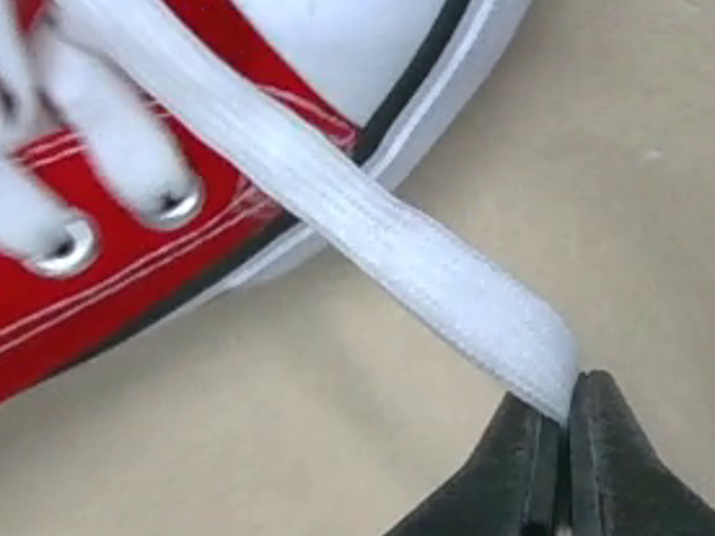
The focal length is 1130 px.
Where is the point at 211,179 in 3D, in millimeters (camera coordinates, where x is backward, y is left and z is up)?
(-166, 20, 12)

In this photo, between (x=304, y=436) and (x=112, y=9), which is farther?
(x=304, y=436)

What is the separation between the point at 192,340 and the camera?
21.7 centimetres

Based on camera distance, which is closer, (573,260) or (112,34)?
(112,34)

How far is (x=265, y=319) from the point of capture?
8.45 inches

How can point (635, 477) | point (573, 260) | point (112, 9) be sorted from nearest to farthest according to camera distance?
point (635, 477) → point (112, 9) → point (573, 260)

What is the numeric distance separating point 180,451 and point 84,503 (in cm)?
2.1

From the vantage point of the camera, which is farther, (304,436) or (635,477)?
(304,436)

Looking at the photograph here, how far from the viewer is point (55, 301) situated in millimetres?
168

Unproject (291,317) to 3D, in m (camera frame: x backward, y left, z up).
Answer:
(-0.214, 0.011, -0.009)

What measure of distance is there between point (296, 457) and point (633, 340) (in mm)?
67

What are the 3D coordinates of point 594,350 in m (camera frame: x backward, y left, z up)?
(-0.208, -0.045, -0.016)

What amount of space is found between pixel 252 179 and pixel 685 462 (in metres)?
0.106

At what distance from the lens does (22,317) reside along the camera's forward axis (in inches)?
6.61

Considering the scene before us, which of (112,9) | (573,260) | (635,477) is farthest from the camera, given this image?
(573,260)

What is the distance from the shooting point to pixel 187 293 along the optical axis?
18.1cm

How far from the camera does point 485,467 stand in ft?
0.351

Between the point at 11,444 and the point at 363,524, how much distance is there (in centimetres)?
6.7

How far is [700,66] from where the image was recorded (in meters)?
0.199

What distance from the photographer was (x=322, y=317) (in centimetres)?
21.3

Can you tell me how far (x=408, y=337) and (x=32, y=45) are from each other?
0.082 metres

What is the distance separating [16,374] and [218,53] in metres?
0.056

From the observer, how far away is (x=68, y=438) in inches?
8.74
